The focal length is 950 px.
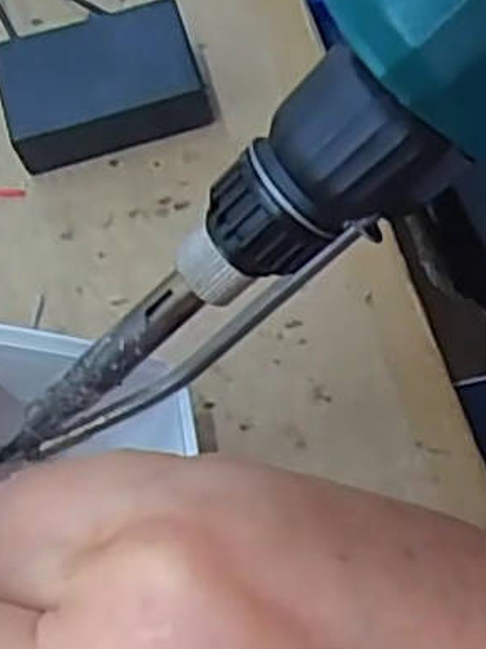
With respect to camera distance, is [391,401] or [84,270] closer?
[391,401]

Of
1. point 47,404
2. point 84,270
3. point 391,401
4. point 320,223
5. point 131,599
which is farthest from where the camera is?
point 84,270

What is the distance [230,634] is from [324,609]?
0.037 feet

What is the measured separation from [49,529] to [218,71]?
16.7 cm

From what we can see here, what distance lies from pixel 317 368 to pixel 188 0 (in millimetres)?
118

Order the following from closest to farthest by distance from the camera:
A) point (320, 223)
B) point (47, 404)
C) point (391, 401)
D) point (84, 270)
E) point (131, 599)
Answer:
1. point (131, 599)
2. point (320, 223)
3. point (47, 404)
4. point (391, 401)
5. point (84, 270)

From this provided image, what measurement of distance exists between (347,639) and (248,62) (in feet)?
0.607

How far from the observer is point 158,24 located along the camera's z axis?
0.238 metres

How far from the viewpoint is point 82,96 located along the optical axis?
232mm

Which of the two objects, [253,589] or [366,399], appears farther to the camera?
[366,399]

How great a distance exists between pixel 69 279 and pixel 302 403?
0.212 ft

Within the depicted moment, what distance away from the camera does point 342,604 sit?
0.340ft

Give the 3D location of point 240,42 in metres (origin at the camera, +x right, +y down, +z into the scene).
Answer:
(0.000, -0.076, 0.259)

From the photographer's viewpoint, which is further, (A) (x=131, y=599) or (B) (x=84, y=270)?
(B) (x=84, y=270)

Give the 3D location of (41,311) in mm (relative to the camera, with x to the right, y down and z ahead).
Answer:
(-47, -3, 228)

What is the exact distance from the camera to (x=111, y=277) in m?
0.231

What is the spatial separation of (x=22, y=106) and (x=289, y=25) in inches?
2.99

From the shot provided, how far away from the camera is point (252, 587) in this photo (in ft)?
0.331

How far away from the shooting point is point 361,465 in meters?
0.202

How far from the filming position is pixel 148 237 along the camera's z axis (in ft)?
0.770

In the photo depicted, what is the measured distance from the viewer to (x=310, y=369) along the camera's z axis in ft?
0.695

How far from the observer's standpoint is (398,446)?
203 mm

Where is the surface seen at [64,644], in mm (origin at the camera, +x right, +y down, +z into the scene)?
(-18, 33, 100)
